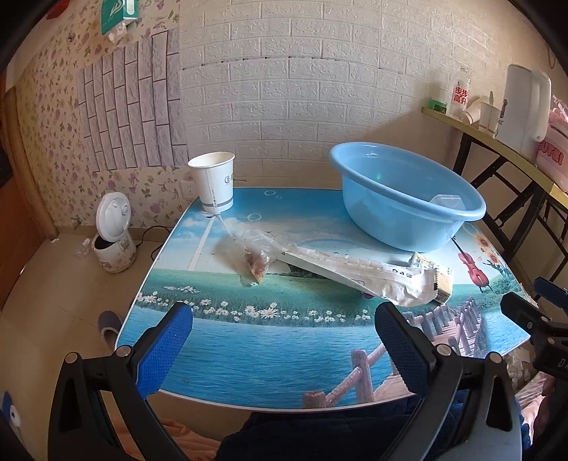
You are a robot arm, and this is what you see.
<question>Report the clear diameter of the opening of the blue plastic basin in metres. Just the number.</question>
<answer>0.241</answer>
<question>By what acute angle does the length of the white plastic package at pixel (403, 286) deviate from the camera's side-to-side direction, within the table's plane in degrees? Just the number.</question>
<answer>26</answer>
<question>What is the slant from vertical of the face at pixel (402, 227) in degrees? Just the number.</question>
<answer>15</answer>
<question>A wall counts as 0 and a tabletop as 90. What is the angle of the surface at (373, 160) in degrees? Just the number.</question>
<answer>23</answer>
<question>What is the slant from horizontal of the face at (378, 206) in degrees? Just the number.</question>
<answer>74</answer>
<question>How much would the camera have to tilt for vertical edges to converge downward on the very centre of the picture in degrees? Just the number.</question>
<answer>53</answer>
